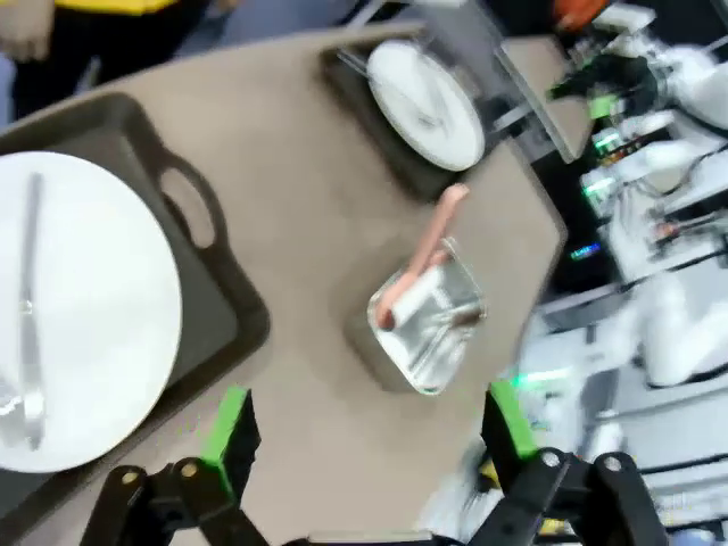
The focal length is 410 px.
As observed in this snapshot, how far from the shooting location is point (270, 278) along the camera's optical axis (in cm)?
40.3

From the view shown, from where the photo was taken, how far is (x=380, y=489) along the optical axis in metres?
0.403

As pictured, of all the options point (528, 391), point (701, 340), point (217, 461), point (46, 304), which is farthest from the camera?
point (528, 391)

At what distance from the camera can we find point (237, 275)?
357 millimetres

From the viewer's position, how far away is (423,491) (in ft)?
1.430

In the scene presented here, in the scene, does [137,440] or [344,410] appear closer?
[137,440]

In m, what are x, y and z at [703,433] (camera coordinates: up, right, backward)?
(-0.967, 2.127, -1.807)

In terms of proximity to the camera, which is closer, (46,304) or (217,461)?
(217,461)

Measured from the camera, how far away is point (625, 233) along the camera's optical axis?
5.824 feet

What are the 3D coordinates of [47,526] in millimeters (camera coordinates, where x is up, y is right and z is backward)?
(-187, -239, -204)

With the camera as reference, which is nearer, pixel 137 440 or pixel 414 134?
pixel 137 440

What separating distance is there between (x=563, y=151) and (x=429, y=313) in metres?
1.454

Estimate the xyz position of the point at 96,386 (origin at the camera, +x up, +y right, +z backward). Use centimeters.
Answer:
(-8.1, -20.1, -25.9)

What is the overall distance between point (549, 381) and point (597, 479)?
2.800 feet

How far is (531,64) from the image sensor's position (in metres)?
1.684

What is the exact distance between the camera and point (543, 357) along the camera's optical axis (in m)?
0.856

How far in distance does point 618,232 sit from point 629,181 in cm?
28.1

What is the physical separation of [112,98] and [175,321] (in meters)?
0.223

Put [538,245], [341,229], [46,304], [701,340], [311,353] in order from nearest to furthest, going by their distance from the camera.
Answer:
1. [46,304]
2. [311,353]
3. [341,229]
4. [701,340]
5. [538,245]

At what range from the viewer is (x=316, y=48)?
1.829 feet

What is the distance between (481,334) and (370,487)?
11.42 inches

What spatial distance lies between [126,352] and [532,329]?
2.914ft

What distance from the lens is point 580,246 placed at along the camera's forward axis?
237.3cm
